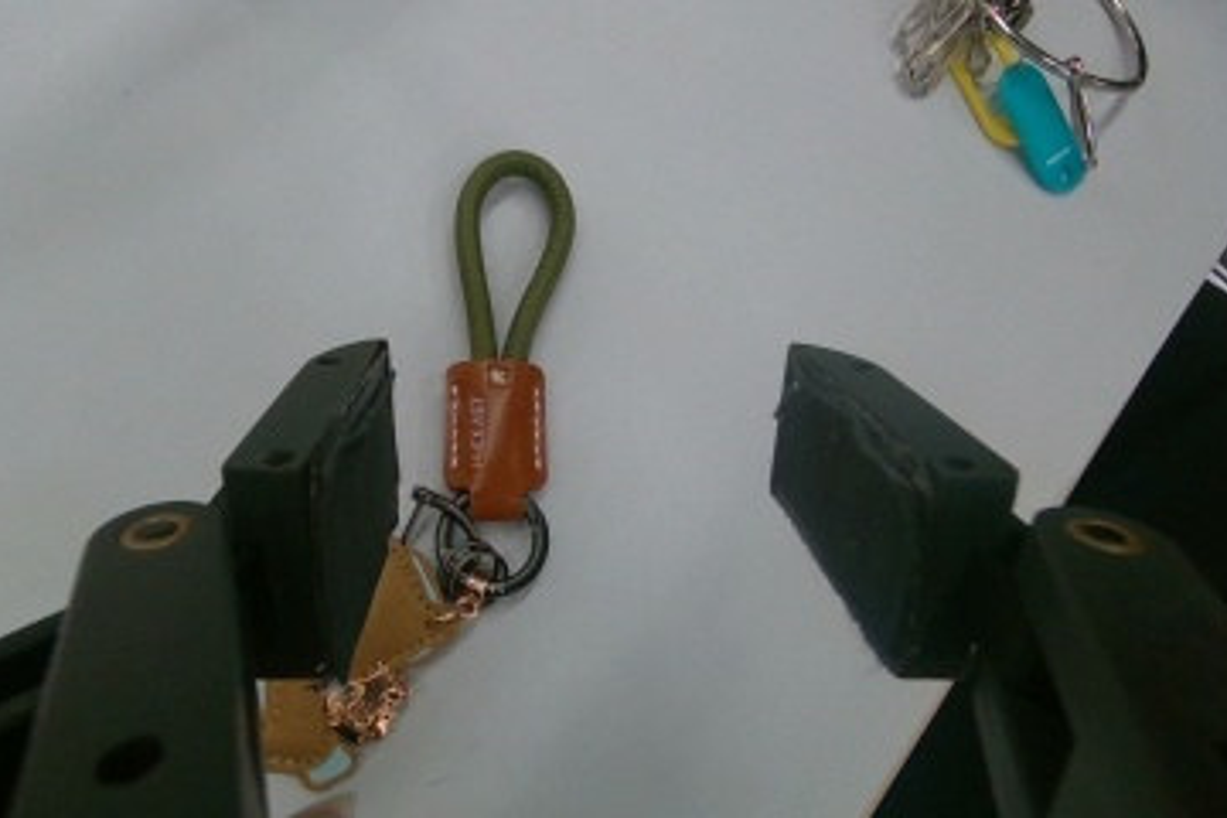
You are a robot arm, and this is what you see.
Set the gripper width for the brown leather tag at 495,386: how wide is it, in inches?
Answer:
Approx. 0.9 inches
how long is the thing, the brown leather tag at 495,386
[inches]
Answer:
Approx. 1.6 inches
How far back from the lens is the brown leather tag at 495,386, in inches?
Answer:
Approx. 7.3 inches
